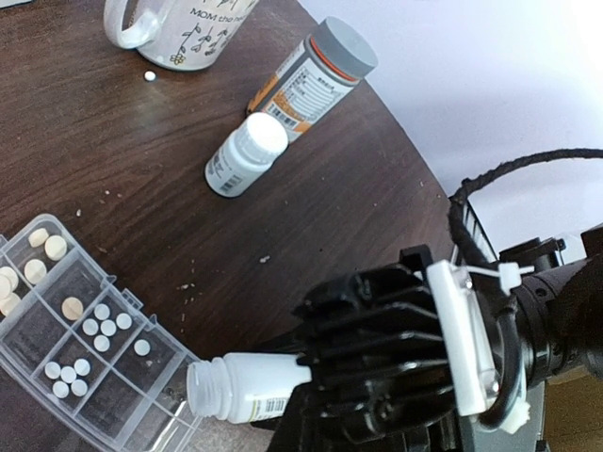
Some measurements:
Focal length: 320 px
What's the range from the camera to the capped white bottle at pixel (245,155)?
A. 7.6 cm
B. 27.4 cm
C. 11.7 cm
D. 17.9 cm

D.

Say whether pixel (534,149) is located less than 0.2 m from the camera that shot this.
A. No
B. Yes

A.

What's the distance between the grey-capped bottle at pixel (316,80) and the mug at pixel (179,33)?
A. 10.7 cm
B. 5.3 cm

A.

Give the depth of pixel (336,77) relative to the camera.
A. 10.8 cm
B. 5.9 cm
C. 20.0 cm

C.

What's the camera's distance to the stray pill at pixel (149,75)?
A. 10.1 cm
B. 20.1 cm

B.

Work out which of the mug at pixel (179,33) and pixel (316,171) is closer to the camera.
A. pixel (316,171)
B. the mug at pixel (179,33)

B.

